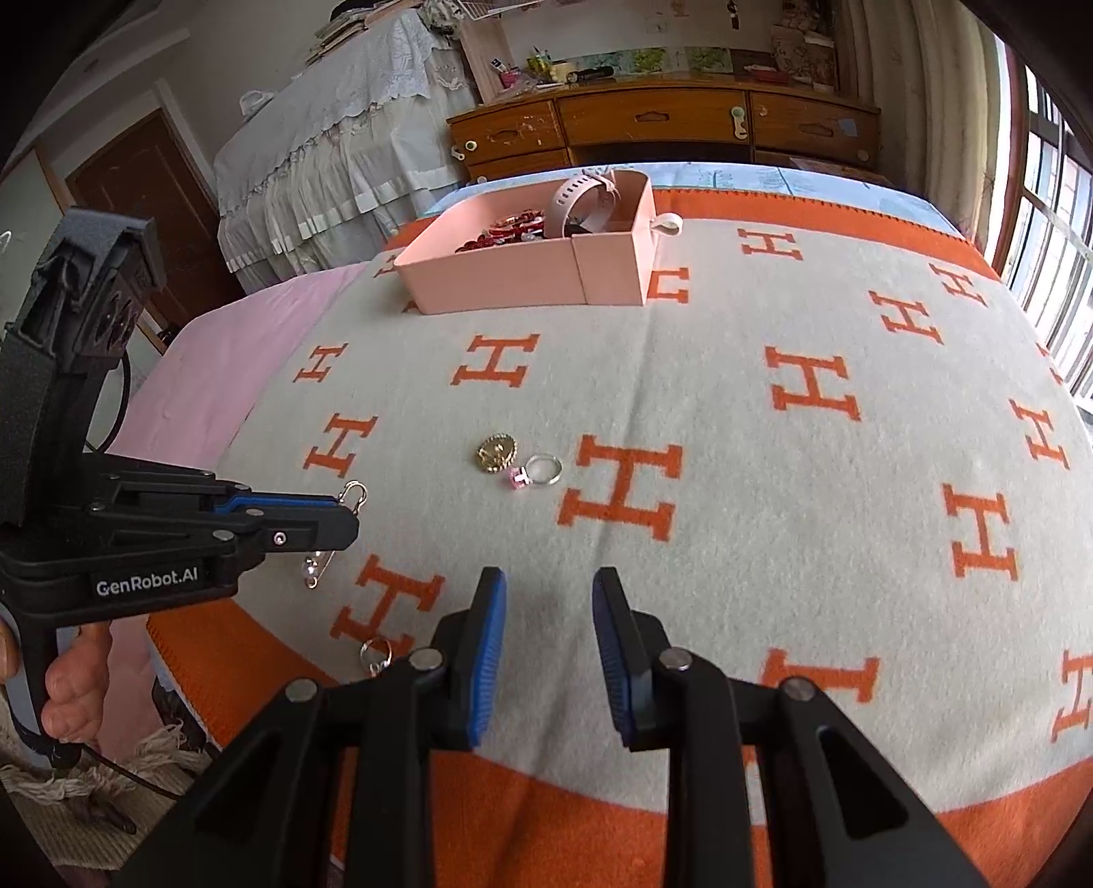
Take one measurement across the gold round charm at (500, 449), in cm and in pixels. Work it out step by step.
Real size ≈ 2.0 cm
Edge pixels: (479, 465), (514, 440)
Size in pixels = √((514 - 479)² + (465 - 440)²) = 43 px
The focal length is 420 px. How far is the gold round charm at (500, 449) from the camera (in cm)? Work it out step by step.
Depth = focal length × real size / size in pixels = 420 × 2.0 / 43 = 19.5 cm
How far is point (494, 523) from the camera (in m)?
0.174
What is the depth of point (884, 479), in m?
0.134
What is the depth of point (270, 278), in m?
1.575
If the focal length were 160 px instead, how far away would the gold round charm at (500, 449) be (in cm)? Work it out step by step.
Depth = focal length × real size / size in pixels = 160 × 2.0 / 43 = 7.4 cm
